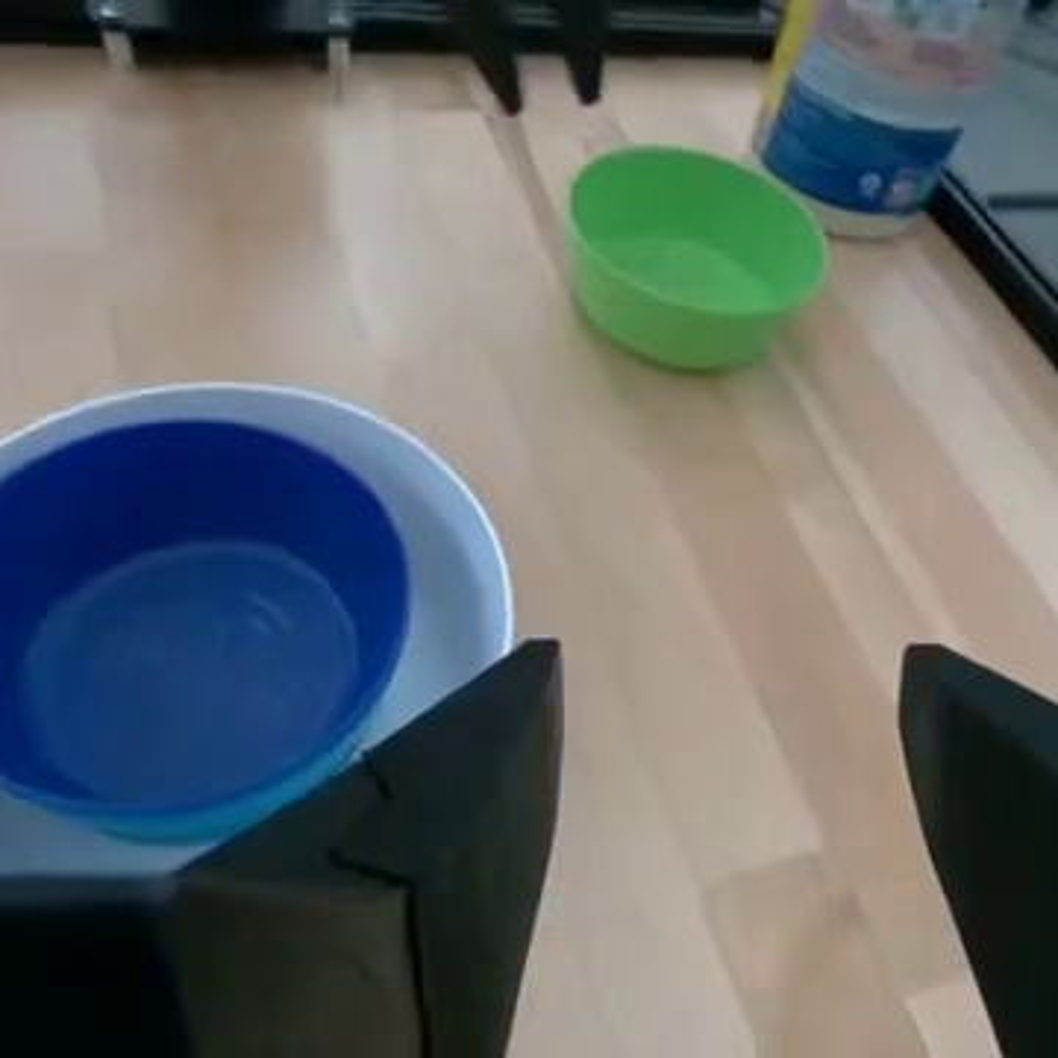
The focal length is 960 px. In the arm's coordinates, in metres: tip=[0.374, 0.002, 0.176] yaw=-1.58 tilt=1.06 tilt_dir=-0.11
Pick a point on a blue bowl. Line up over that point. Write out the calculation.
Blue bowl: pixel (163, 624)
Going straight down, the gripper lands at: (562, 1047)
Gap right in the picture ≈ -0.132 m
Gap up in the picture ≈ 0.107 m
Picture right, in the arm's axes = (cos(yaw), sin(yaw)) = (cos(-1.58), sin(-1.58)) = (-0.009, -1.000)
Picture up, in the arm's axes = (-sin(yaw), cos(yaw)) = (1.000, -0.009)
Move = gap right × picture right + gap up × picture up = -0.132 × (-0.009, -1.000) + 0.107 × (1.000, -0.009) = (0.108, 0.131) m
New position = tip + move = (0.374, 0.002) + (0.108, 0.131) = (0.482, 0.133) m
Length of the move = √(0.108² + 0.131²) = 0.170 m
Lined up before the move (within 0.02 m)? 0.170 ≥ 0.02, so no
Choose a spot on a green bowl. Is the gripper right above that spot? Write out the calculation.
Green bowl: pixel (695, 254)
Going straight down, the gripper lands at: (562, 1047)
Gap right in the picture ≈ 0.043 m
Gap up in the picture ≈ 0.358 m
Picture right, in the arm's axes = (cos(yaw), sin(yaw)) = (cos(-1.58), sin(-1.58)) = (-0.009, -1.000)
Picture up, in the arm's axes = (-sin(yaw), cos(yaw)) = (1.000, -0.009)
Move = gap right × picture right + gap up × picture up = 0.043 × (-0.009, -1.000) + 0.358 × (1.000, -0.009) = (0.358, -0.046) m
New position = tip + move = (0.374, 0.002) + (0.358, -0.046) = (0.732, -0.044) m
Length of the move = √(0.358² + (-0.046)²) = 0.361 m
Lined up (within 0.02 m)? 0.361 ≥ 0.02, so no
